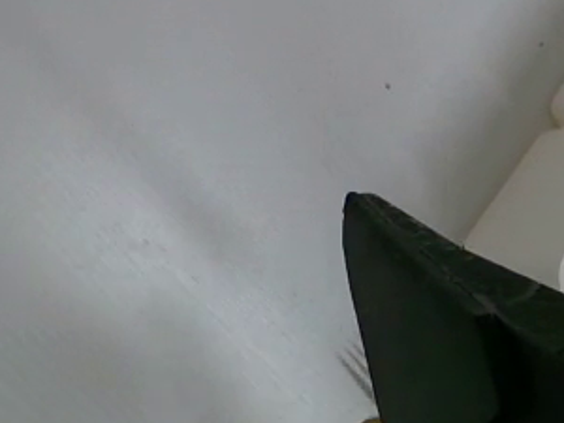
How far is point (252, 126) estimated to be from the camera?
1.319ft

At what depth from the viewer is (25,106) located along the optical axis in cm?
33.8

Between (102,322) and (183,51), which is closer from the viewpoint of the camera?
(102,322)

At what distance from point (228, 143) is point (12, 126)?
0.115 metres

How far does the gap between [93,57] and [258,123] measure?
0.323 ft

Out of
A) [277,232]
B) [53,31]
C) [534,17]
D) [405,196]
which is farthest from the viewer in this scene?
[534,17]

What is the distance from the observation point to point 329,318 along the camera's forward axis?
16.71 inches

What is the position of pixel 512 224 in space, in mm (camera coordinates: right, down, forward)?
(130, 6, 443)

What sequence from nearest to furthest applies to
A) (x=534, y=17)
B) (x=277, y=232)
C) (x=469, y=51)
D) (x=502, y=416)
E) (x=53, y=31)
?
(x=502, y=416), (x=53, y=31), (x=277, y=232), (x=469, y=51), (x=534, y=17)

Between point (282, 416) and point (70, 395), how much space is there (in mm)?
118

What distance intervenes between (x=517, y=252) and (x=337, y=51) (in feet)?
0.484

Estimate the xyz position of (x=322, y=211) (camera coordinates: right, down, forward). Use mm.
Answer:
(22, -1, 424)

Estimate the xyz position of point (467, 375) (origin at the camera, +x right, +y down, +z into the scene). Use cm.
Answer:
(2.1, 1.9, 9.1)

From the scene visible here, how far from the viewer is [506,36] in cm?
50.3

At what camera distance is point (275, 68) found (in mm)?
410

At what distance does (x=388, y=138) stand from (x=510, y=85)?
0.359 ft

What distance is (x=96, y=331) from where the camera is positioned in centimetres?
35.5

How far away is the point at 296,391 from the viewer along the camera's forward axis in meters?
0.412

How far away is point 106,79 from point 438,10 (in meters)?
0.228

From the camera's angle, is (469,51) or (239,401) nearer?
(239,401)

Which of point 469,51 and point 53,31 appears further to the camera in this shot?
point 469,51

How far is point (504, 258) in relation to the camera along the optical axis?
420mm

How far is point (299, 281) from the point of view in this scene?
0.415 meters
